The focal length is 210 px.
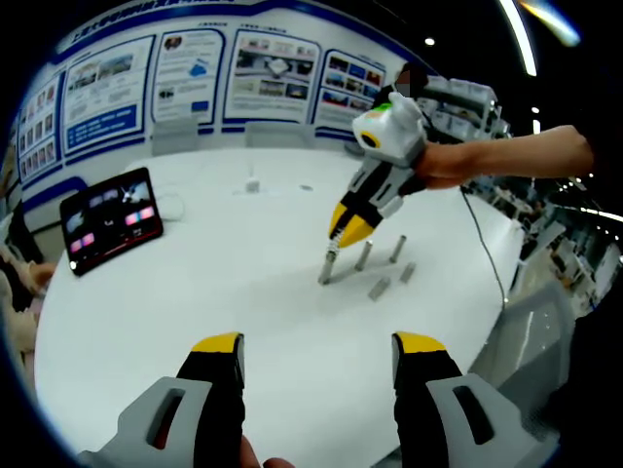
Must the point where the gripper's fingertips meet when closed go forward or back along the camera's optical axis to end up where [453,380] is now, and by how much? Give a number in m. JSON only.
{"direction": "back", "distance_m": 0.065}

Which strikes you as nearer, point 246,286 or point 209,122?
point 246,286

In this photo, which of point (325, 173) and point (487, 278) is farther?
point (325, 173)

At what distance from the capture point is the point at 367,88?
2.106m

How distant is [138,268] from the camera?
0.244 metres

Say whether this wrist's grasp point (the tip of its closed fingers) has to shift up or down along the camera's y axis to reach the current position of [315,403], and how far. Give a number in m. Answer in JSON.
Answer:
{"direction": "down", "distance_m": 0.108}

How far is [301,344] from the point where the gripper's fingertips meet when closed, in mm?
124

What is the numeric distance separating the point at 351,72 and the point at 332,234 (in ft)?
8.580

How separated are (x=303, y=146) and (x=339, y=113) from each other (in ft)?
4.919

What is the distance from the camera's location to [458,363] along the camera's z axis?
20.5cm

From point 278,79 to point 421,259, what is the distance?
7.156 ft

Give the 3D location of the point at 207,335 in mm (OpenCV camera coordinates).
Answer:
(-126, 114, 200)

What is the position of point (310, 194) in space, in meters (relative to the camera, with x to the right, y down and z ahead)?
(-0.014, -0.126, 0.578)

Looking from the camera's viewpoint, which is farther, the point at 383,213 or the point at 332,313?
the point at 332,313

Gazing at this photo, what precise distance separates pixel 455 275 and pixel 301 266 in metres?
0.339

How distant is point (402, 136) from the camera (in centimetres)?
18.9

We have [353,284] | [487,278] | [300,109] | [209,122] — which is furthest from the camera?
[300,109]

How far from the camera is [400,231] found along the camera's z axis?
492 mm

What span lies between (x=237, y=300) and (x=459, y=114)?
4.151 m

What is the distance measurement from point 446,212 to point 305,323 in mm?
760

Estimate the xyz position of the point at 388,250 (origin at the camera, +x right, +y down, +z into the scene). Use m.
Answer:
(0.155, 0.023, 0.414)

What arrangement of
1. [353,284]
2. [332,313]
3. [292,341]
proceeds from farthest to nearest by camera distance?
[353,284]
[332,313]
[292,341]

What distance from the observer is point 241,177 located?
60.5 cm

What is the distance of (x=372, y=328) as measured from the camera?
25.2 cm

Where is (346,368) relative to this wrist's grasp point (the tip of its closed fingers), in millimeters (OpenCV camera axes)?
(32, 89, 86)

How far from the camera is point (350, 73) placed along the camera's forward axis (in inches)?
74.49

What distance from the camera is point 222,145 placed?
1840 millimetres
